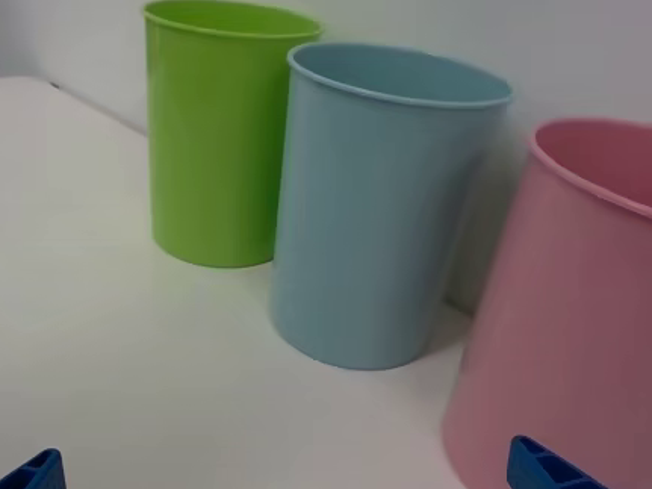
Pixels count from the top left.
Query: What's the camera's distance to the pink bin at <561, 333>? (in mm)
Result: Around 309 mm.
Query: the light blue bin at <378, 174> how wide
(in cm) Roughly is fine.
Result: I'd put it at 14 cm.
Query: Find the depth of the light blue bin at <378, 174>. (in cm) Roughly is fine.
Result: Roughly 39 cm.
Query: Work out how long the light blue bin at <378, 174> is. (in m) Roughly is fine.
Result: Around 0.26 m, longest side.
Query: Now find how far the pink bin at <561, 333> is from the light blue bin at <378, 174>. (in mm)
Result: My estimate is 153 mm.
